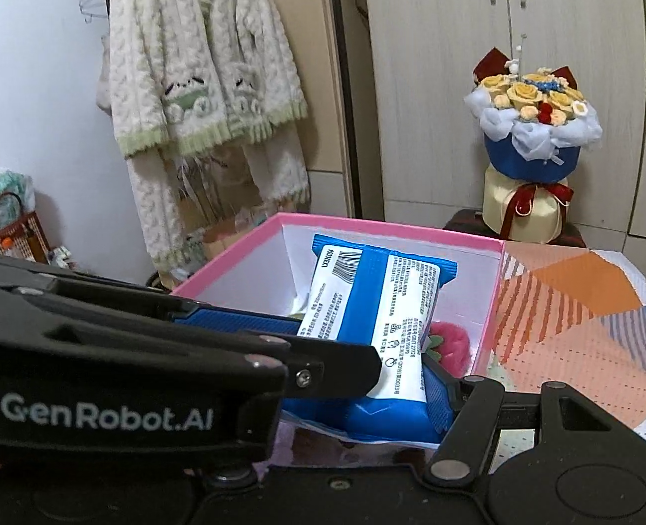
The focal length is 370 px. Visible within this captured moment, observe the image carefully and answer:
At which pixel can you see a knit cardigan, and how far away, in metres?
(198, 60), 0.803 metres

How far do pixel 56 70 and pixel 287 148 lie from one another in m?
0.956

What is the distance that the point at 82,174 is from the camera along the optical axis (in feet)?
3.915

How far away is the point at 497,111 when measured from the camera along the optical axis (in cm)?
56.4

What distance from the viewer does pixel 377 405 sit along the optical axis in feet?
0.387

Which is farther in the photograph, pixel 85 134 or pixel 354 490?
pixel 85 134

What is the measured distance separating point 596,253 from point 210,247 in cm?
100.4

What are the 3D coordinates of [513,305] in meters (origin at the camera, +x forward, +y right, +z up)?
(0.347, 0.197, -0.043)

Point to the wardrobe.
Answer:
(451, 34)

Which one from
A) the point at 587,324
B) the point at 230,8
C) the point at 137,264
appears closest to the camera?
the point at 587,324

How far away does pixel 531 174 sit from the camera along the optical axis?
2.004 feet

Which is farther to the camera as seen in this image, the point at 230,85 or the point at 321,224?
the point at 230,85

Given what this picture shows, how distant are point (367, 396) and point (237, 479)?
0.073 metres

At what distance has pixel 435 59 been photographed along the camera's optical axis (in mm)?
794

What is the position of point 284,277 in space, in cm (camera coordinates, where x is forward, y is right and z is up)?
(36.8, -3.8, -1.5)

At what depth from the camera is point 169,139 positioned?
83.1 cm

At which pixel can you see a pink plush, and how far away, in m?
(451, 342), 0.273 m

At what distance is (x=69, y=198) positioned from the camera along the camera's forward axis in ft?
3.835

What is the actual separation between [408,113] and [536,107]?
408 millimetres

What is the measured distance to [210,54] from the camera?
32.96 inches
